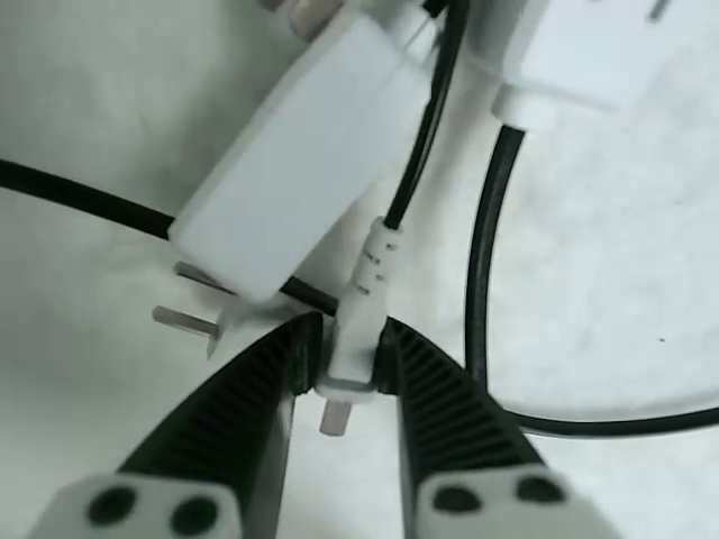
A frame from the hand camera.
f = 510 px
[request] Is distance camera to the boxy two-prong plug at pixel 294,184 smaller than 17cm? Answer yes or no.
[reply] Yes.
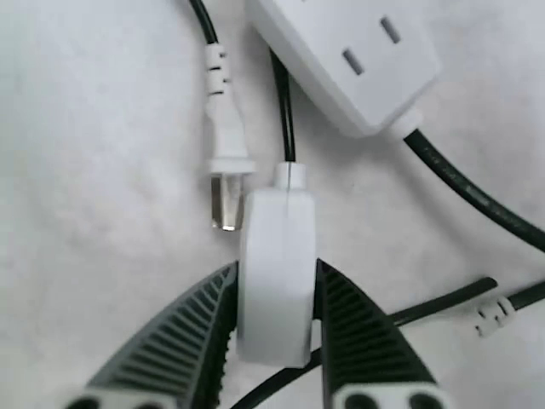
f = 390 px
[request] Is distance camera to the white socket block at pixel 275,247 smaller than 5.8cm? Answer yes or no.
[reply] No.
